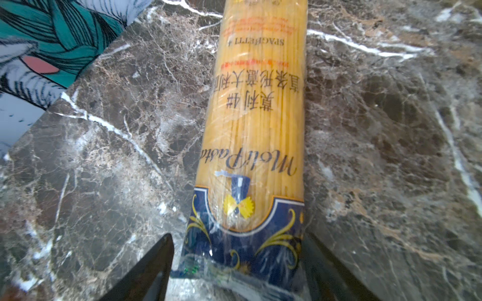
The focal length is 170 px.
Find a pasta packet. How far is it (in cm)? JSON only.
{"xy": [241, 248], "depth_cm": 8.7}
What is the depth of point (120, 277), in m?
0.130
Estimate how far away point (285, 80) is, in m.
0.116
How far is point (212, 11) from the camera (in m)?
0.193
